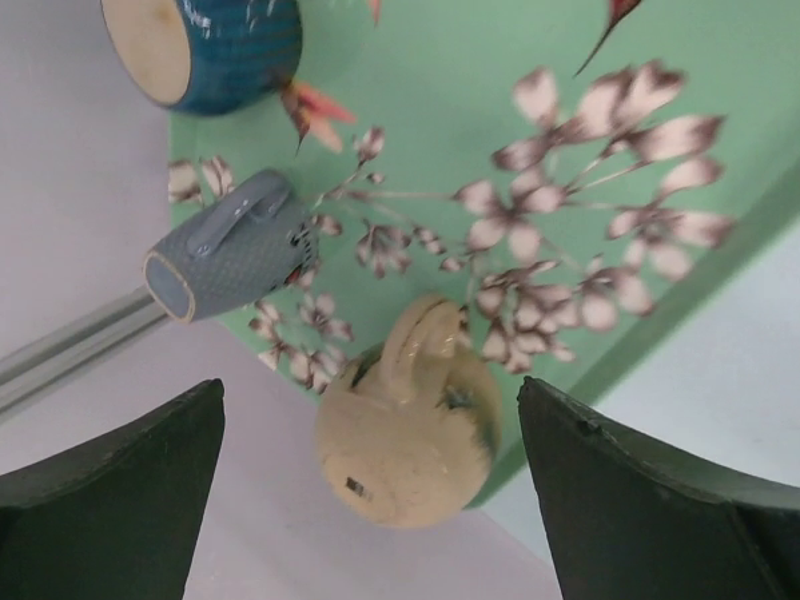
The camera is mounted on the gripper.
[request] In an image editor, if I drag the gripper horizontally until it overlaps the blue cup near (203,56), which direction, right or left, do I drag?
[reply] left
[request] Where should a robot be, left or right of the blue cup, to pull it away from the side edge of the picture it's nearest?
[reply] right
